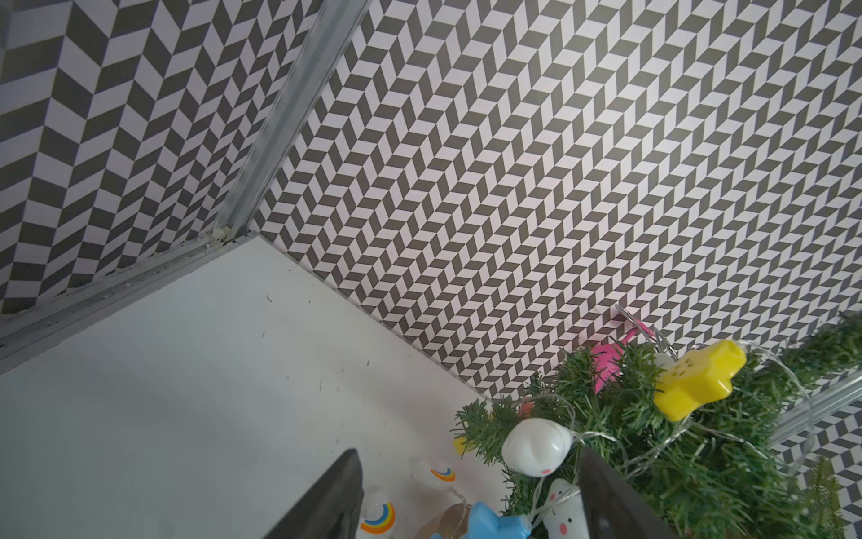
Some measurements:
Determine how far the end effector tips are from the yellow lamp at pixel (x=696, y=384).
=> 0.175 m.
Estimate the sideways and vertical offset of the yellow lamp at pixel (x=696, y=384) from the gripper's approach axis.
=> 0.152 m to the right; 0.048 m down.
